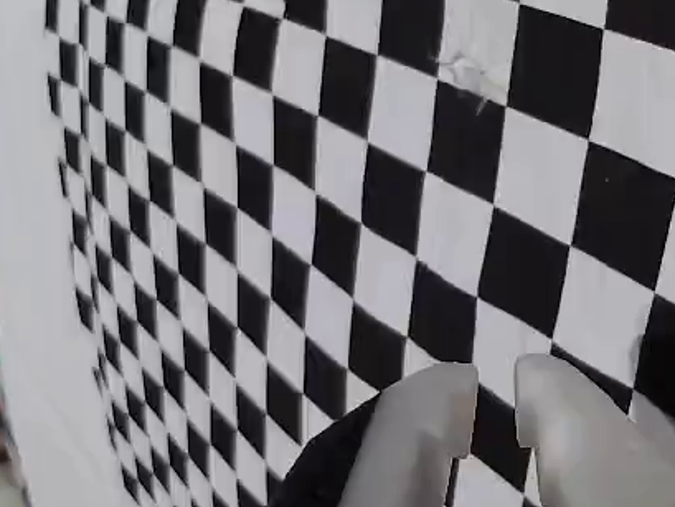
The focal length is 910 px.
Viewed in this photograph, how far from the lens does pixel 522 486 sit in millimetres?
188

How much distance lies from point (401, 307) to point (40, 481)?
54.6 centimetres

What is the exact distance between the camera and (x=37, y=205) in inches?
18.10

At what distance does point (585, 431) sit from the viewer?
9.8 centimetres

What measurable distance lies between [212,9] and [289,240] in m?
0.072

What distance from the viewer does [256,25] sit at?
0.765 ft

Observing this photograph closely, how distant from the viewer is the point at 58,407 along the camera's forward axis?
1.729 feet

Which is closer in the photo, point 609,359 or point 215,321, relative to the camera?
point 609,359

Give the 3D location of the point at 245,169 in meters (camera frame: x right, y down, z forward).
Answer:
(-0.026, -0.024, 0.254)

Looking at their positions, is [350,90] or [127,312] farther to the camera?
[127,312]

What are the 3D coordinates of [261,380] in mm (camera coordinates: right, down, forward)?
(-24, 39, 277)

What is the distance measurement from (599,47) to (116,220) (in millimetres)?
249

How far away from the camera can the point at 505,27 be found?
0.161 m

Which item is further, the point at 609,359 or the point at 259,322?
the point at 259,322

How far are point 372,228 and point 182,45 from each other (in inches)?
4.00

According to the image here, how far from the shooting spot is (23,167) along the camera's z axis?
46.7 centimetres

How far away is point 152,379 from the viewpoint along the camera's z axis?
0.363m
